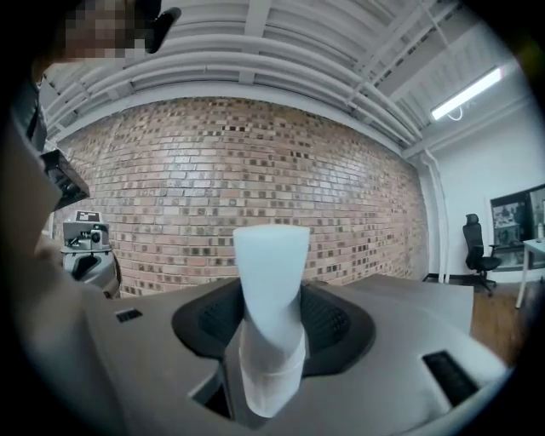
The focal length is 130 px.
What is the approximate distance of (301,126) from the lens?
3.479 feet

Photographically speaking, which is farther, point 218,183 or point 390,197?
point 390,197

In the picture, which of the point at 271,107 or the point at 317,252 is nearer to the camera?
the point at 317,252

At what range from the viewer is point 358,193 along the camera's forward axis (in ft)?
3.615

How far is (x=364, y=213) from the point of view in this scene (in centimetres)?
108.1

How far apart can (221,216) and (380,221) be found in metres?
1.497

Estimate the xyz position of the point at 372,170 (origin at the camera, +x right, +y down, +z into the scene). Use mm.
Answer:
(1149, -496, 1242)

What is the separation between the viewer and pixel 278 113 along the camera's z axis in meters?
1.021

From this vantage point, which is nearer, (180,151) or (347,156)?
(180,151)

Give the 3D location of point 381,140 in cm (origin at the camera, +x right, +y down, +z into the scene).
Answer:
(165.7, -113.1, 148.1)

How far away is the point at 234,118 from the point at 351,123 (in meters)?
1.440

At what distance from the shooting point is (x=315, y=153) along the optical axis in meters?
1.036

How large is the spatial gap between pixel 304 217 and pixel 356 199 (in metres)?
0.598

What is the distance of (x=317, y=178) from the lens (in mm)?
992

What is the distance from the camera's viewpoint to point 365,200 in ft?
3.660

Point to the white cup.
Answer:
(271, 281)

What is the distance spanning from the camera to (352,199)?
106.3cm

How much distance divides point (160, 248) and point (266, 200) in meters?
0.746
